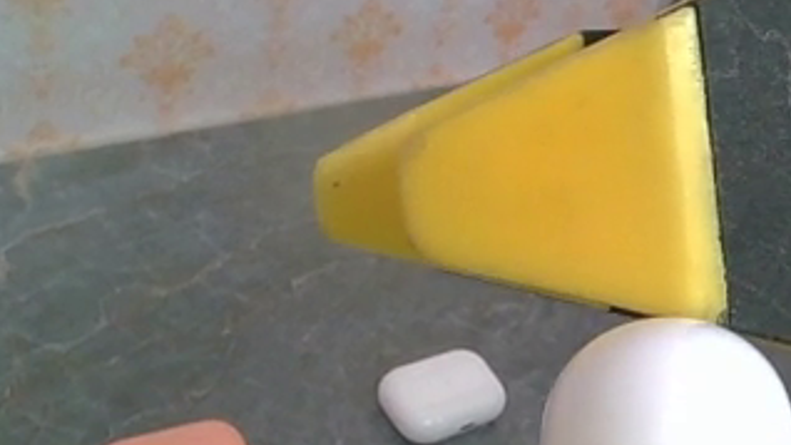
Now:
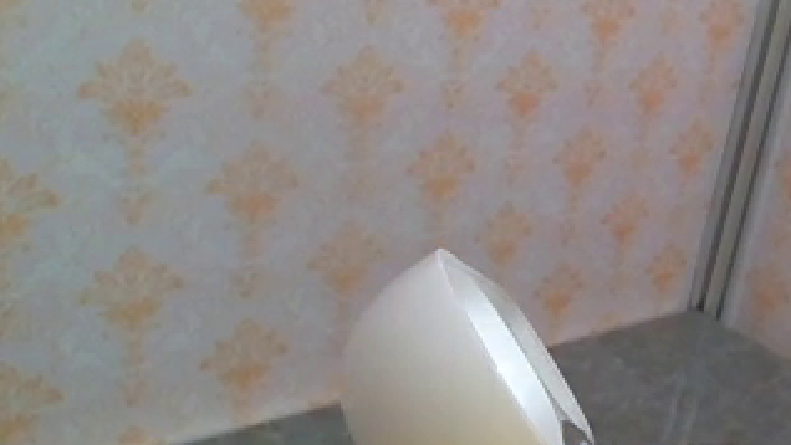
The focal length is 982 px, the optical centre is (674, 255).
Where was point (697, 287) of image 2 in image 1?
hidden
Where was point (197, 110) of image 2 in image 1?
out of view
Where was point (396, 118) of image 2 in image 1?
out of view
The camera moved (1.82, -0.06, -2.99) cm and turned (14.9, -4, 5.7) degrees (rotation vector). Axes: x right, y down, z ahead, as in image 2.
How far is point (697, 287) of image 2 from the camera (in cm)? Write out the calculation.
Match in image 1: hidden, so can't triangulate
Depth by eye: about 101.4 cm
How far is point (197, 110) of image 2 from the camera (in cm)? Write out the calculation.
Match in image 1: out of view, so can't triangulate
Depth by eye: about 57.4 cm
